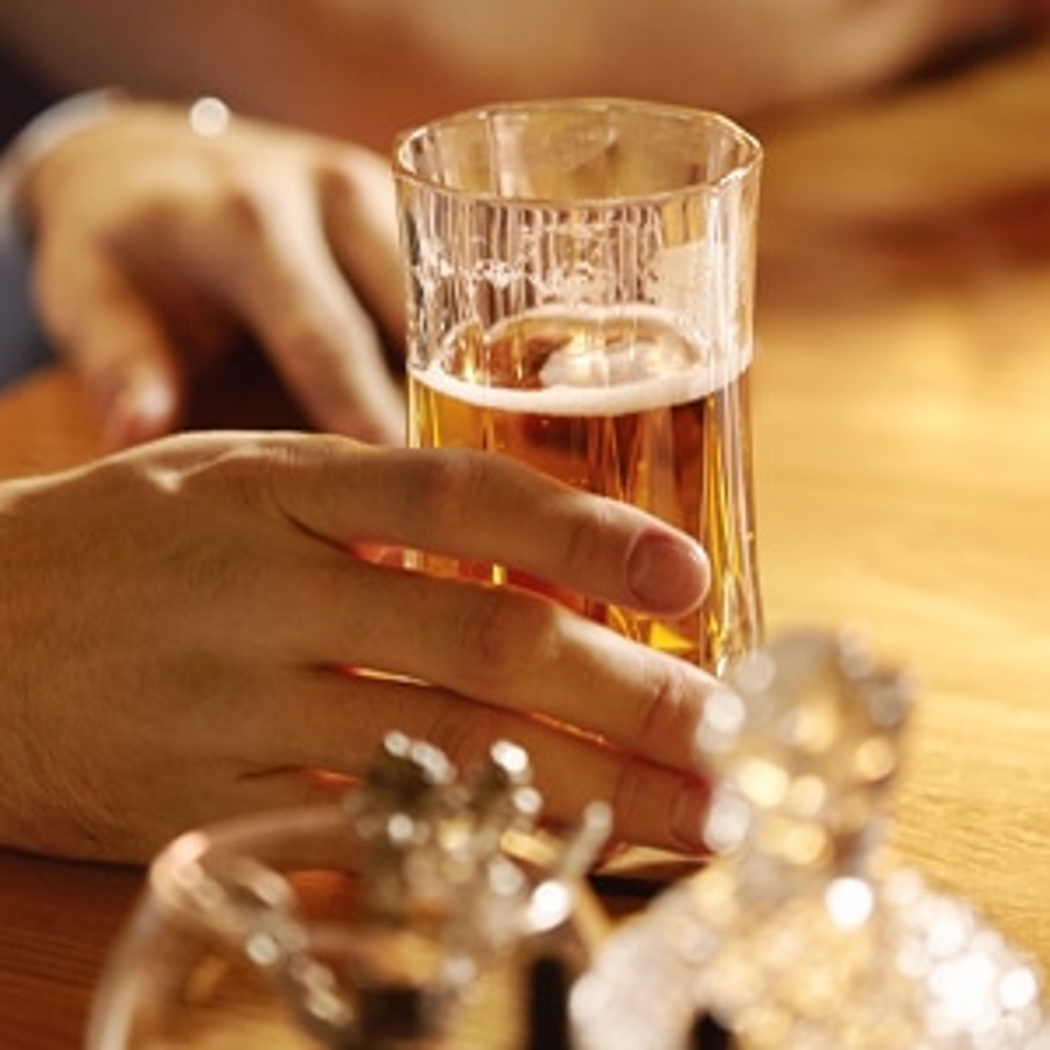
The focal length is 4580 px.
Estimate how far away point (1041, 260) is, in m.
1.454
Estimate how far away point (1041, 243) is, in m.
1.472
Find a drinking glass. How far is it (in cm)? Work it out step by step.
Position in the image: (596, 323)
Opposite edges: (512, 106), (722, 666)
Apparent size = √((722 − 512)² + (666 − 106)²) = 598 px
Actual size ≈ 13.2 cm
Distance from the camera = focal length × actual size ÷ apparent size = 4580 × 13.2 ÷ 598 = 101.1 cm
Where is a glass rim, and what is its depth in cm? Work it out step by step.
Position in the image: (579, 110)
Opposite edges: (390, 152), (761, 145)
Apparent size = √((761 − 390)² + (152 − 145)²) = 371 px
Actual size ≈ 8.2 cm
Distance from the camera = focal length × actual size ÷ apparent size = 4580 × 8.2 ÷ 371 = 101.2 cm
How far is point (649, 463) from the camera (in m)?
1.004
